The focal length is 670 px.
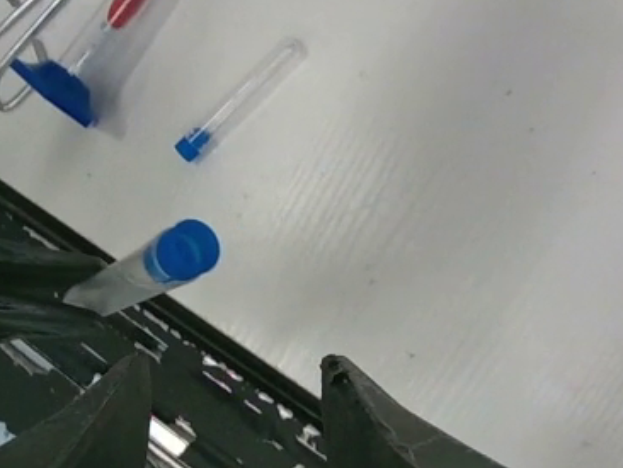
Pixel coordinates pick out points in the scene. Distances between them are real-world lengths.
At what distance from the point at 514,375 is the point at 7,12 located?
0.365 metres

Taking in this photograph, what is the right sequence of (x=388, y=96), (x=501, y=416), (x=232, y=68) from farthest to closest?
(x=232, y=68)
(x=388, y=96)
(x=501, y=416)

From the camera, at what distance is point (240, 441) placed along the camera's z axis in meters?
0.340

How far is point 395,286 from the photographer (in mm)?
329

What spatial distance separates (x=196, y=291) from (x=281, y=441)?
92 mm

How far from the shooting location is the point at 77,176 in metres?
0.388

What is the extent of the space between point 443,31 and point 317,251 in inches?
4.77

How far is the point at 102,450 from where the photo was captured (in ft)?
0.300

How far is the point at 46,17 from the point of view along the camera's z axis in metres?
0.401

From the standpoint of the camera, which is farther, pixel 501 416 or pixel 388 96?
pixel 388 96

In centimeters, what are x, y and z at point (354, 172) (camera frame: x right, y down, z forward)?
(2.1, -3.0, 34.1)

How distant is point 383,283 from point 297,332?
5.1 centimetres

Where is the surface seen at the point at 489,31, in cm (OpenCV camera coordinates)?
(8.2, -9.4, 32.8)

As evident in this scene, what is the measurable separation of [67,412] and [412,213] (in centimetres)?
24.8

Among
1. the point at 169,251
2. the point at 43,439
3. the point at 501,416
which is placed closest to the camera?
the point at 43,439

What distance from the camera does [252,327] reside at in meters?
0.348

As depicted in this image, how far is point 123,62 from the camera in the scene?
385 millimetres

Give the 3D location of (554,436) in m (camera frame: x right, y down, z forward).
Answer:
(0.109, 0.092, 0.303)

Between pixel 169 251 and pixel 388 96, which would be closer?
pixel 169 251

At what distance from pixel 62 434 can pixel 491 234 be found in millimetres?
259

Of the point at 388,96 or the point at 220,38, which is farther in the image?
the point at 220,38

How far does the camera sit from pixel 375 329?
1.083ft

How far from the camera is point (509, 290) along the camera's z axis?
315 mm
